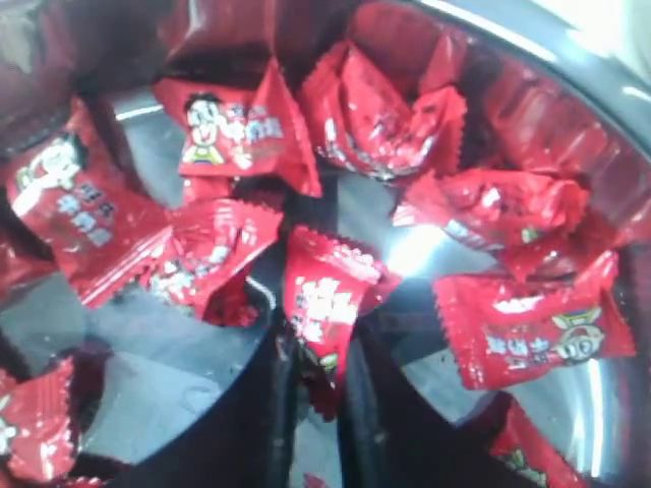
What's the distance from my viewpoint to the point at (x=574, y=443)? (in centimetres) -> I'd say 13.1 centimetres.
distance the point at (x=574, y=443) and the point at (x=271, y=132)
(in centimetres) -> Straight line: 11.1 centimetres.
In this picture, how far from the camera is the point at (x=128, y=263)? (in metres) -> It's 0.113 metres away.
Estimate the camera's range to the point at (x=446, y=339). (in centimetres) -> About 12.3 centimetres from the camera.
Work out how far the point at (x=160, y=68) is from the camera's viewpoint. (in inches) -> Maybe 4.2 inches.
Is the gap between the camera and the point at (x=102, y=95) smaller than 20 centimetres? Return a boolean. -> true
